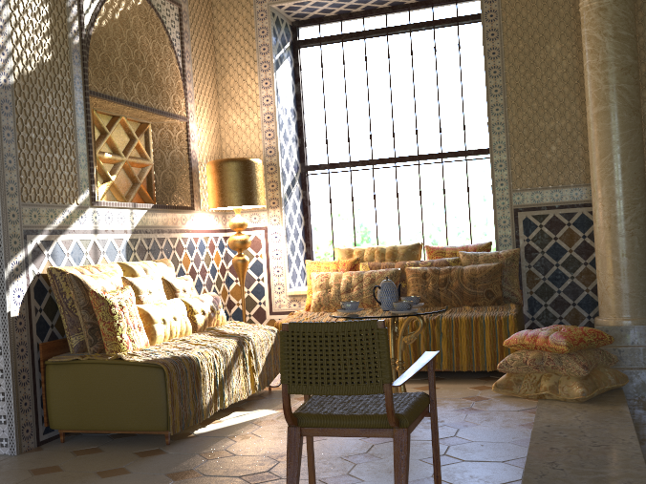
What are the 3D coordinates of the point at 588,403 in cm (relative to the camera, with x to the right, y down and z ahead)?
(248, 152, 810)

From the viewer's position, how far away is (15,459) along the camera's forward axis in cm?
693

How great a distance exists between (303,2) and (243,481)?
7.55 meters

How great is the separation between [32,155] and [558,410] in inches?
210

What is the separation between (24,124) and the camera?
7.49 meters

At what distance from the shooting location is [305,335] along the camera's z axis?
4.83 metres

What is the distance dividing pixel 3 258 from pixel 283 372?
3358 mm

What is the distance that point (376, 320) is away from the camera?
4.73m

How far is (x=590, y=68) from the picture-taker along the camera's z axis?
9.74 metres

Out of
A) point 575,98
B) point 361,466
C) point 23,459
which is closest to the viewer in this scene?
point 361,466

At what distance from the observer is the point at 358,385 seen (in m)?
4.74

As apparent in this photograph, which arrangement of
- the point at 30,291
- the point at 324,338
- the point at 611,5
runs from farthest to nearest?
the point at 611,5
the point at 30,291
the point at 324,338

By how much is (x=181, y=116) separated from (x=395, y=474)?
689 cm

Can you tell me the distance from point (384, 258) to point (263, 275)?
1814 mm

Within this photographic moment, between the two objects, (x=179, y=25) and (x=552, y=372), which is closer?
(x=552, y=372)

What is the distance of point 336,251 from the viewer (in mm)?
11264

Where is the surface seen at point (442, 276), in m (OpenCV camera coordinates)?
(1.44, 0.42, 10.30)

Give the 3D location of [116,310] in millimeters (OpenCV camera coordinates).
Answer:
(-1851, 616, 7468)

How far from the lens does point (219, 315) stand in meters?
9.44

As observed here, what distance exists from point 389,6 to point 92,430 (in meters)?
7.58

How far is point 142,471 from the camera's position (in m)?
6.36

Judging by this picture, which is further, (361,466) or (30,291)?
(30,291)
